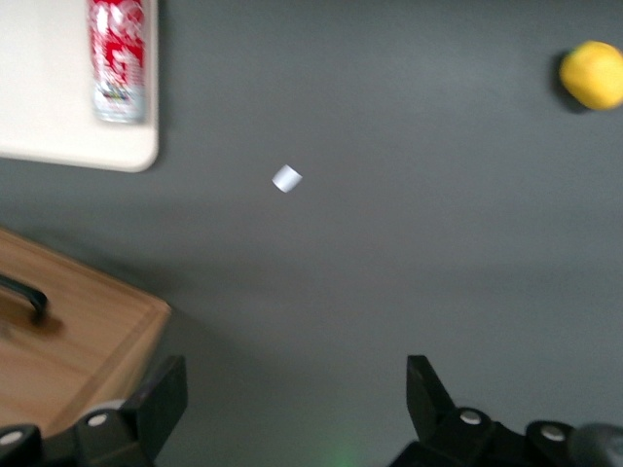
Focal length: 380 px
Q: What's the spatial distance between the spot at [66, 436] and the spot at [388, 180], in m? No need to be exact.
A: 0.42 metres
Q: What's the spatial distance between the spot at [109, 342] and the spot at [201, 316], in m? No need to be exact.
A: 0.14 metres
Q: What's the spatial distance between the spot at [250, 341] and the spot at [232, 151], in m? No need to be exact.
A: 0.26 metres
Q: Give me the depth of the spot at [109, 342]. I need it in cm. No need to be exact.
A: 38 centimetres
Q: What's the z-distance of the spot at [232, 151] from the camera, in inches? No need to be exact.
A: 18 inches
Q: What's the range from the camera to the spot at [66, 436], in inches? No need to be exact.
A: 4 inches
